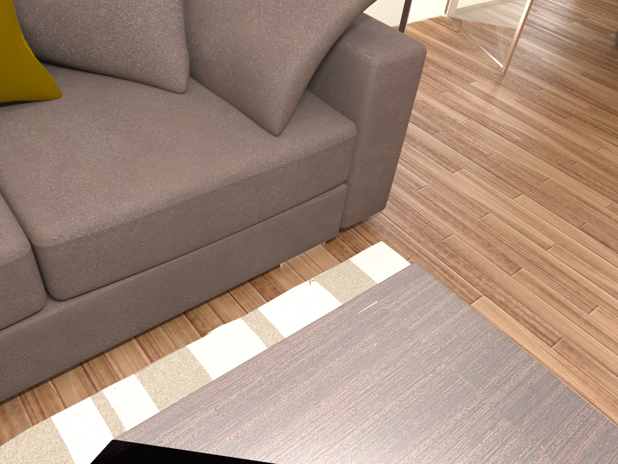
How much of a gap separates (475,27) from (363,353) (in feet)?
10.9

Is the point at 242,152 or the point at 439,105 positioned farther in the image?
the point at 439,105

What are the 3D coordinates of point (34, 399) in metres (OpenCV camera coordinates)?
(-0.76, 0.47, 1.49)

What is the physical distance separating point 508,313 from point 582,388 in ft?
1.10

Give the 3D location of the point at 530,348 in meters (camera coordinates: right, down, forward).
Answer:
(0.75, 0.39, 1.82)

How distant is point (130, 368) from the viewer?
1594 millimetres

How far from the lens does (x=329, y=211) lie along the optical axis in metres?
1.91

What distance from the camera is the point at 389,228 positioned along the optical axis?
2.21 m

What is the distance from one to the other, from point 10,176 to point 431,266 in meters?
1.45

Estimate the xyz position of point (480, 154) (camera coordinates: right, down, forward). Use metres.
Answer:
(0.87, -0.39, 2.71)

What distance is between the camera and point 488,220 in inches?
91.1

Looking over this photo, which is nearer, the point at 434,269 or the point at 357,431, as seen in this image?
the point at 357,431

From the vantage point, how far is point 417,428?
94 centimetres

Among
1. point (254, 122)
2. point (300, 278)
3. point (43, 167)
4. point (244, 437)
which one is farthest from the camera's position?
point (300, 278)

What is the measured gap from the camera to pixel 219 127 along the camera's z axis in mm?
1577

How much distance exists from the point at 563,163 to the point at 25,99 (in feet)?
7.97

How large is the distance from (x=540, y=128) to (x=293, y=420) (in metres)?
2.60

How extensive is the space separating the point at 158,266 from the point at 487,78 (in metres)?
2.68

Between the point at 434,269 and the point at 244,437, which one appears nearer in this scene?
the point at 244,437

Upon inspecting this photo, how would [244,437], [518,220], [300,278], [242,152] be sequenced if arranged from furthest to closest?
[518,220] > [300,278] > [242,152] > [244,437]

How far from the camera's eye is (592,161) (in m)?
2.78

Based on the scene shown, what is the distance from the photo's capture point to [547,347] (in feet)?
6.01

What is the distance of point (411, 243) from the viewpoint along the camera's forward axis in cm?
215
